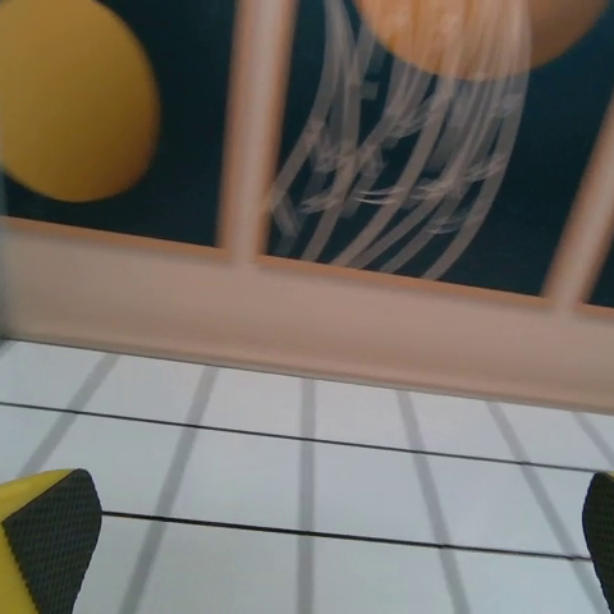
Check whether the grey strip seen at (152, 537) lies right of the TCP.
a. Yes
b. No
b.

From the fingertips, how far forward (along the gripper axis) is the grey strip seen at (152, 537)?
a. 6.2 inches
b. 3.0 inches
a.

